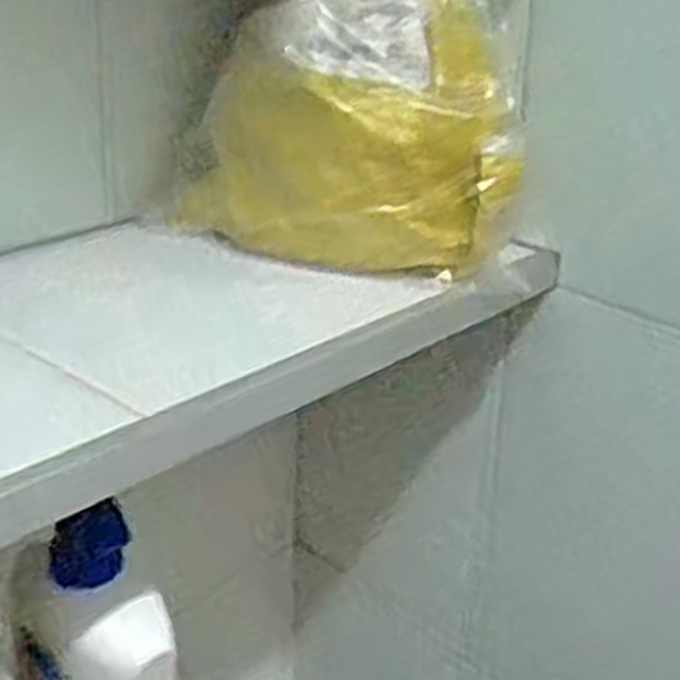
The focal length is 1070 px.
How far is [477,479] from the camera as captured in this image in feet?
2.510

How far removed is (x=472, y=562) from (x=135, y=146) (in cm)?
37.6

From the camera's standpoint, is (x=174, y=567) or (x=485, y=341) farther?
(x=174, y=567)

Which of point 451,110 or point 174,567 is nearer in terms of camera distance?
point 451,110

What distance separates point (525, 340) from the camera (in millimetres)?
707

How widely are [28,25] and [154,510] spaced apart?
1.215 ft

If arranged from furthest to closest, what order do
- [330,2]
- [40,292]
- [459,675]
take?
[459,675] → [40,292] → [330,2]

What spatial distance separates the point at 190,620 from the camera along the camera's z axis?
0.830 m

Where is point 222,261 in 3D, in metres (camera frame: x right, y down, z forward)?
(-0.070, -0.047, 0.641)

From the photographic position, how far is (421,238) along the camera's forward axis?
0.588m

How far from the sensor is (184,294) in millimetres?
620

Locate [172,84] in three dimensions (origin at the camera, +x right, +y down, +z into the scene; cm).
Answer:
(-10.4, -15.9, 66.2)

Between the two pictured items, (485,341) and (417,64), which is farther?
(485,341)

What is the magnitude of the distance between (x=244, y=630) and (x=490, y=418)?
0.258 metres

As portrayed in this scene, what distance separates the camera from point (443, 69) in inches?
22.36

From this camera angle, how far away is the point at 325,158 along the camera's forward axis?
1.905 ft

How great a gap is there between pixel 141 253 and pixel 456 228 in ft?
0.656

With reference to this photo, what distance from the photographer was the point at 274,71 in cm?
57.9

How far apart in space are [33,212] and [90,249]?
0.044 m

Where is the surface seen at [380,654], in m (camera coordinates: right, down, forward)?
(0.031, 0.235, 0.826)

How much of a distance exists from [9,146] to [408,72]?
264 millimetres

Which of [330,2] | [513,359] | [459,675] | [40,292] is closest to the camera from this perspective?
[330,2]

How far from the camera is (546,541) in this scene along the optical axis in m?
0.742
